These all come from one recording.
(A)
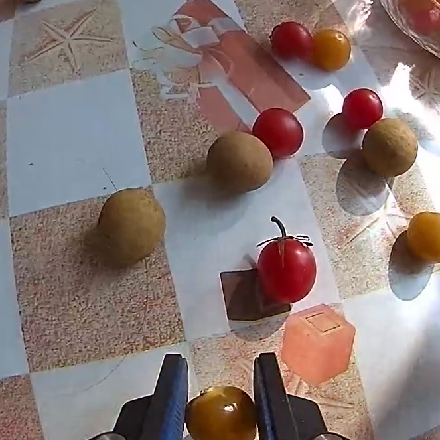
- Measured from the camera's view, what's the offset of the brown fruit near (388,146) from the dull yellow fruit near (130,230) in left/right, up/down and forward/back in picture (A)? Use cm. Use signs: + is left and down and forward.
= (-10.3, -3.8, +2.0)
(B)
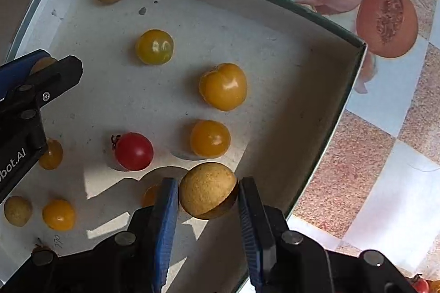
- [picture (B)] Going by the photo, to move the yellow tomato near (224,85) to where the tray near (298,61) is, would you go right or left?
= right
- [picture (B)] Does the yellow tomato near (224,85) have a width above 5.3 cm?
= Nope.
